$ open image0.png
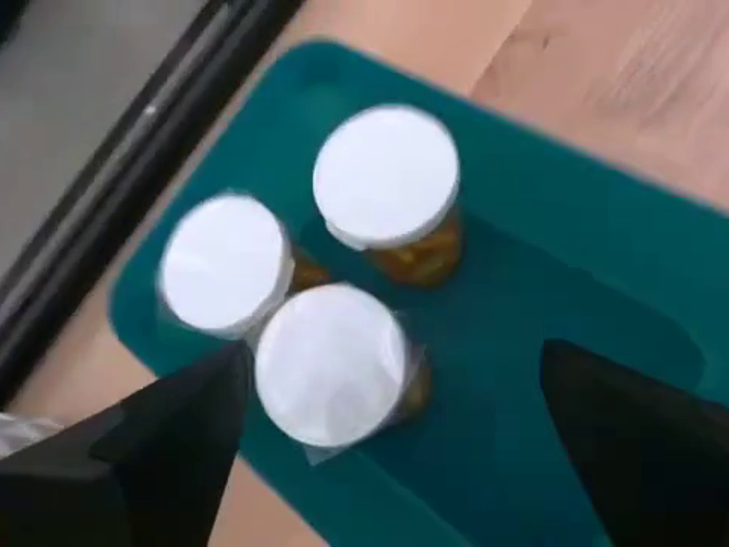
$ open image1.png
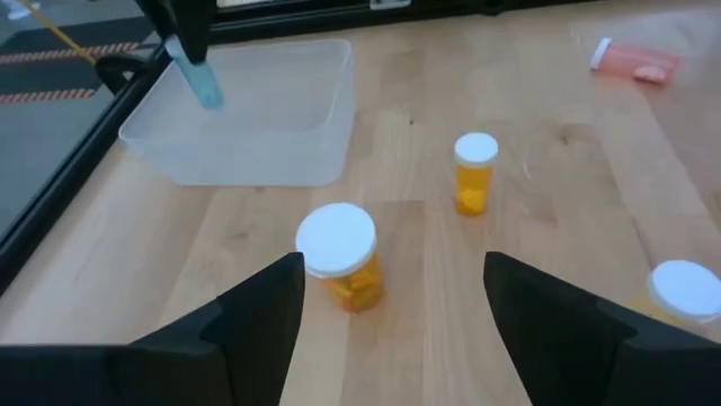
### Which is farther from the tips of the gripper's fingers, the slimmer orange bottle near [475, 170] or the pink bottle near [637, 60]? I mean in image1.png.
the pink bottle

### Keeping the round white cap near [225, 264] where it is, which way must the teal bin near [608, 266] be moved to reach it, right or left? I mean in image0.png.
left

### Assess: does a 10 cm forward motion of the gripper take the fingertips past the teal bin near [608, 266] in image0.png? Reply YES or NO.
YES

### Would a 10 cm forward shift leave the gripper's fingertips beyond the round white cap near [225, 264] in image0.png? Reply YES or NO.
YES

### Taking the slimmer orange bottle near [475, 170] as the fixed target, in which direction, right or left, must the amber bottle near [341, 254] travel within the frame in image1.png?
right

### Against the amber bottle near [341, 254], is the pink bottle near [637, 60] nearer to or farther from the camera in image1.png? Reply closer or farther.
farther

